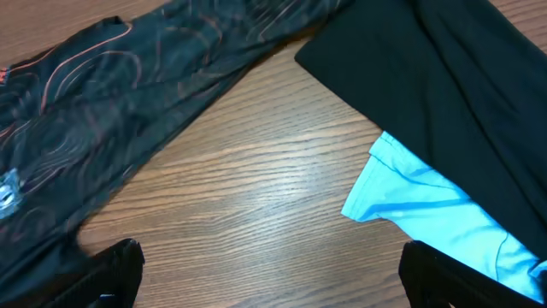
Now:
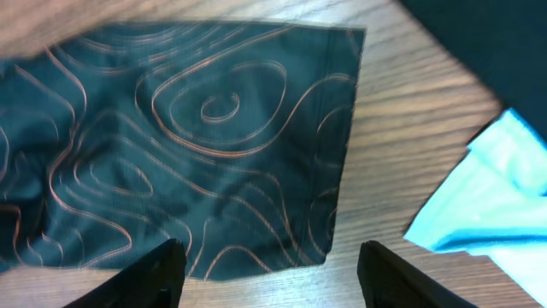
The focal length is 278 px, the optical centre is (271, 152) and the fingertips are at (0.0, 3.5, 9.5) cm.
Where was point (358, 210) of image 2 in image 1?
[311, 196]
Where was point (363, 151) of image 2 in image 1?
[311, 158]
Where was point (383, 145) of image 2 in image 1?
[322, 155]
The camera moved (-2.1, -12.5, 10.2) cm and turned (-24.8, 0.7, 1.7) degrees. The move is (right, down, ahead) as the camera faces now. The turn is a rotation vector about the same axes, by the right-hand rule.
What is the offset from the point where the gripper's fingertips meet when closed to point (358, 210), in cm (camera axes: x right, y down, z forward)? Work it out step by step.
In image 1: (311, 196)
Lens distortion: small
With the camera's turn undone = (311, 196) rotated by (24.8, -0.7, -1.7) degrees = (308, 72)
Shift in y = 72 - 210 = -138 px
Pixels from centre = 72 - 152 = -80 px
Depth = (focal length * move down - pixels from centre * move ahead) / shift = (278 * (-12.5) - (-80) * 10.2) / (-138) = (-3475 - (-816)) / (-138) = -2659 / (-138) = 19.3 cm
Right of the camera = (x - centre x) * depth / focal length = (358 - 271) * 19.3 / 278 = 6.0 cm
Down from the camera = (y - centre y) * depth / focal length = (210 - 152) * 19.3 / 278 = 4.0 cm
Offset = (right, down, depth) - fingertips = (6.0, 4.0, 19.3) - (0.0, 3.5, 9.5) = (6.0, 0.5, 9.8) cm
Between the fingers? no
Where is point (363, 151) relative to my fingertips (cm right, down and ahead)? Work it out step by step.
In image 1: (311, 158)
Lens distortion: small
With the camera's turn undone = (311, 158) rotated by (24.8, -0.7, -1.7) degrees = (309, 30)
Shift in y = 30 - 151 = -121 px
Pixels from centre = 30 - 152 = -122 px
Depth = (focal length * move down - pixels from centre * move ahead) / shift = (278 * (-12.5) - (-122) * 10.2) / (-121) = (-3475 - (-1244.4)) / (-121) = -2230.6 / (-121) = 18.4 cm
Right of the camera = (x - centre x) * depth / focal length = (363 - 271) * 18.4 / 278 = 6.1 cm
Down from the camera = (y - centre y) * depth / focal length = (151 - 152) * 18.4 / 278 = -0.1 cm
Offset = (right, down, depth) - fingertips = (6.1, -0.1, 18.4) - (0.0, 3.5, 9.5) = (6.1, -3.6, 8.9) cm
Between the fingers? no
